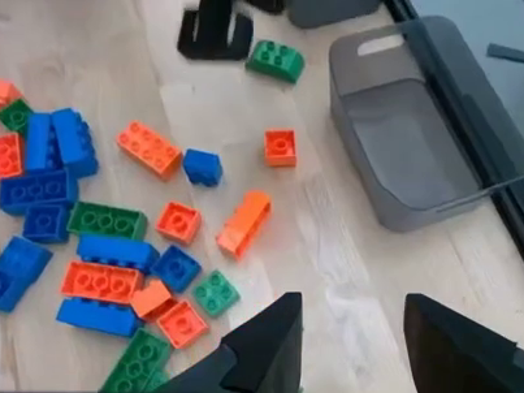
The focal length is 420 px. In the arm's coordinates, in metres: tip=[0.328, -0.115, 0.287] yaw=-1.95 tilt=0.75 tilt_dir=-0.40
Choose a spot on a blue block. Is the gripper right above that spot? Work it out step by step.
Blue block: pixel (77, 151)
Where the gripper would land: (321, 381)
Error right in the image ≈ -0.242 m
Error up in the image ≈ 0.207 m
Image right, in the arm's axes = (cos(yaw), sin(yaw)) = (cos(-1.95), sin(-1.95)) = (-0.370, -0.929)
Image up, in the arm's axes = (-sin(yaw), cos(yaw)) = (0.929, -0.370)
Move = error right · image right + error up · image up = -0.242 · (-0.370, -0.929) + 0.207 · (0.929, -0.370) = (0.282, 0.148) m
Target = tip + move = (0.328, -0.115) + (0.282, 0.148) = (0.610, 0.033) m
Length of the move = √(0.282² + 0.148²) = 0.318 m
Lined up (within 0.02 m)? 0.318 ≥ 0.02, so no
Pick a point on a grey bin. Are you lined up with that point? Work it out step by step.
Grey bin: pixel (438, 151)
Where the gripper would land: (321, 381)
Error right in the image ≈ 0.131 m
Error up in the image ≈ 0.245 m
Image right, in the arm's axes = (cos(yaw), sin(yaw)) = (cos(-1.95), sin(-1.95)) = (-0.370, -0.929)
Image up, in the arm's axes = (-sin(yaw), cos(yaw)) = (0.929, -0.370)
Move = error right · image right + error up · image up = 0.131 · (-0.370, -0.929) + 0.245 · (0.929, -0.370) = (0.179, -0.212) m
Target = tip + move = (0.328, -0.115) + (0.179, -0.212) = (0.507, -0.327) m
Length of the move = √(0.179² + (-0.212)²) = 0.277 m
Lined up (within 0.02 m)? 0.277 ≥ 0.02, so no
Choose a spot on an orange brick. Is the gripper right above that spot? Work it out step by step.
Orange brick: pixel (141, 142)
Where the gripper would land: (321, 381)
Error right in the image ≈ -0.187 m
Error up in the image ≈ 0.227 m
Image right, in the arm's axes = (cos(yaw), sin(yaw)) = (cos(-1.95), sin(-1.95)) = (-0.370, -0.929)
Image up, in the arm's axes = (-sin(yaw), cos(yaw)) = (0.929, -0.370)
Move = error right · image right + error up · image up = -0.187 · (-0.370, -0.929) + 0.227 · (0.929, -0.370) = (0.280, 0.090) m
Target = tip + move = (0.328, -0.115) + (0.280, 0.090) = (0.608, -0.025) m
Length of the move = √(0.280² + 0.090²) = 0.294 m
Lined up (within 0.02 m)? 0.294 ≥ 0.02, so no
